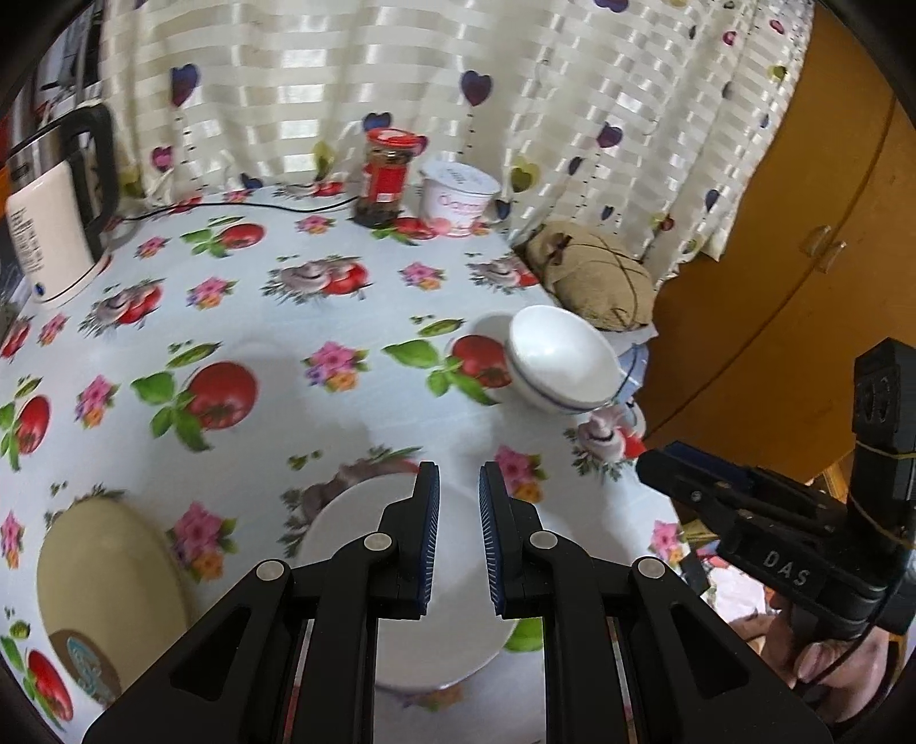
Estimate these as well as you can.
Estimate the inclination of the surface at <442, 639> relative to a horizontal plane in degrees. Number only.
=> 9
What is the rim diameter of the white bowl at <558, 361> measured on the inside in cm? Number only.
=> 10.5
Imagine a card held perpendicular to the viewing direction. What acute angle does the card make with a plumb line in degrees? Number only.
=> 48
